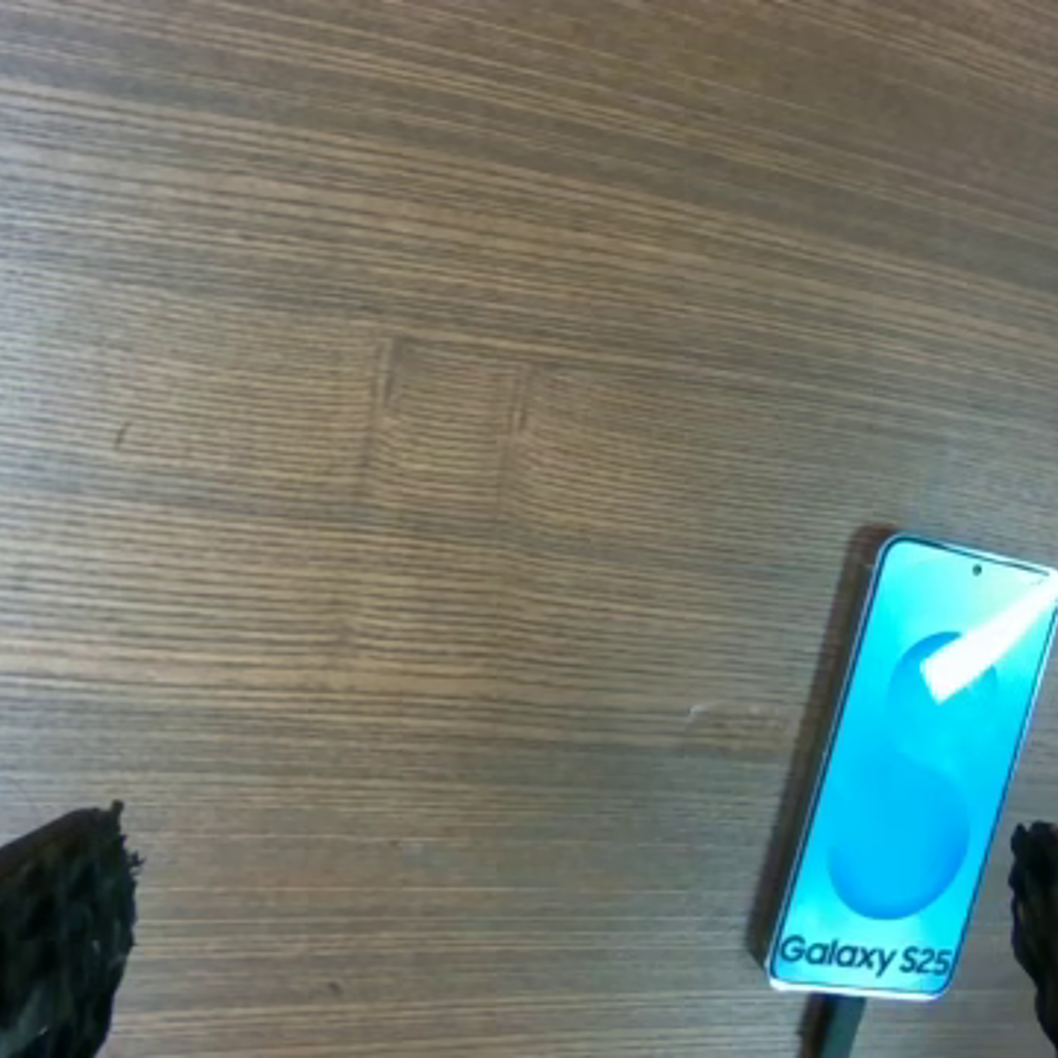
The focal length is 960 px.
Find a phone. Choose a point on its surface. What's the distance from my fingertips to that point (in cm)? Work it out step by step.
Where the fingertips would meet: pixel (582, 869), depth ≈ 9.5 cm
Phone: pixel (959, 618), depth ≈ 29.5 cm
Ahead = object depth - fingertip depth = 29.5 - 9.5 = 20.0 cm
Right of the fingertips ≈ 11.5 cm
Down from the fingertips ≈ -0.7 cm
Straight-line distance = √(ahead² + right² + down²) = √(20.0² + 11.5² + (-0.7)²) = 23.1 cm
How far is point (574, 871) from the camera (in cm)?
27.9
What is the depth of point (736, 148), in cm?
26.5
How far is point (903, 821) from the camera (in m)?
0.300
